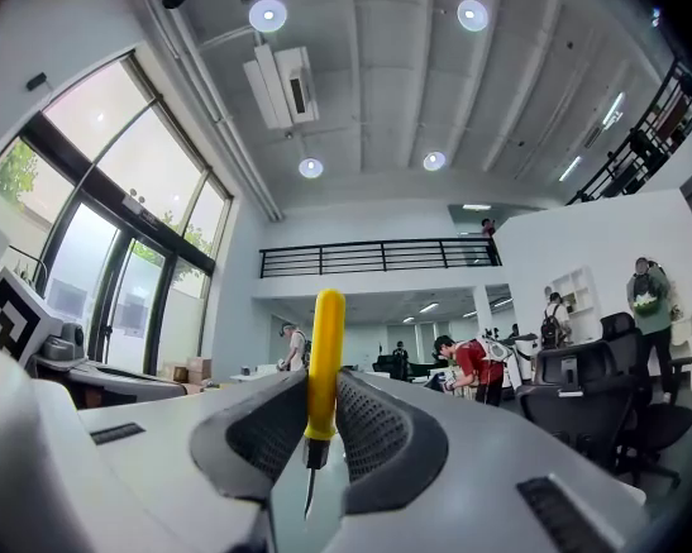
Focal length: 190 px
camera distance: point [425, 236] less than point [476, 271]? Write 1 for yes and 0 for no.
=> 0
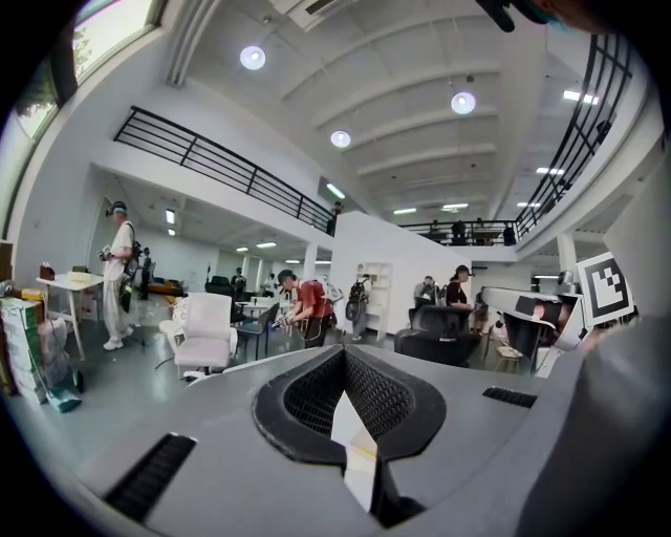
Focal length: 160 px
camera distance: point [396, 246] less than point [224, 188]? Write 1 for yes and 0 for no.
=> 0
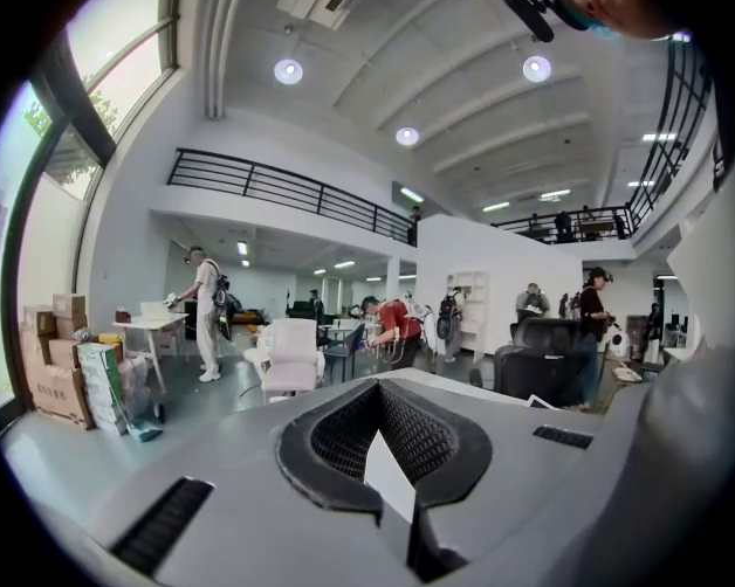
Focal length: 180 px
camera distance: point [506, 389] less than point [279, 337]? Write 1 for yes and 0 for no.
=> 1
